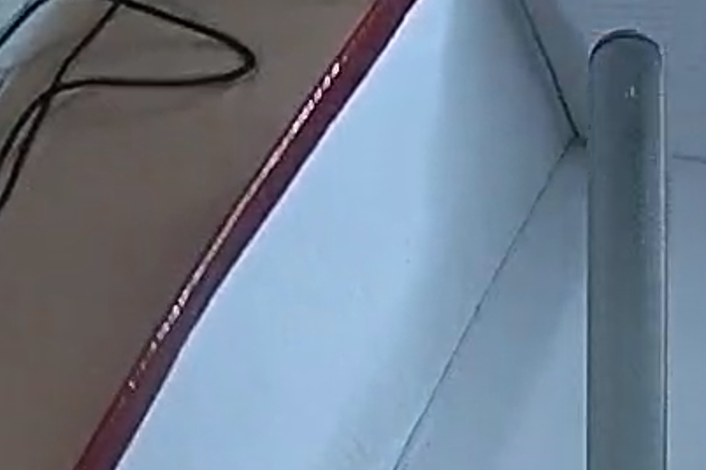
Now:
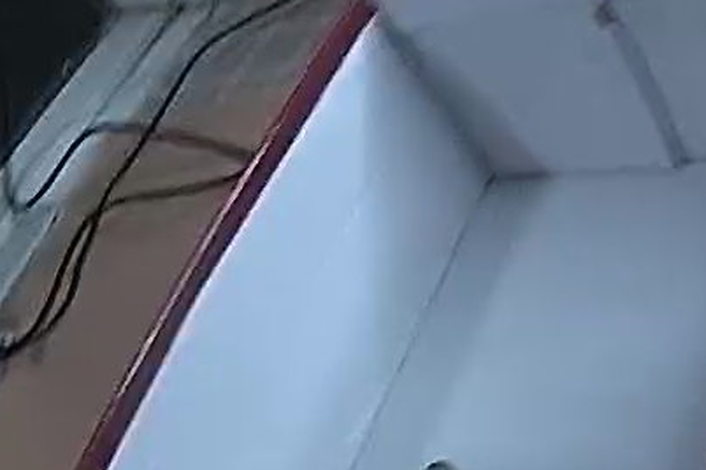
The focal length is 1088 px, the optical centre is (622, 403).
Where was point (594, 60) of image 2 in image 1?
out of view
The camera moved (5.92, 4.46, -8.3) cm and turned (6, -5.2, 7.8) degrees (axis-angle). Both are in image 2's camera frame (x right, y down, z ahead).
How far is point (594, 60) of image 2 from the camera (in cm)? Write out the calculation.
Same point in image 1: out of view, so can't triangulate
Estimated depth ≈ 36.3 cm
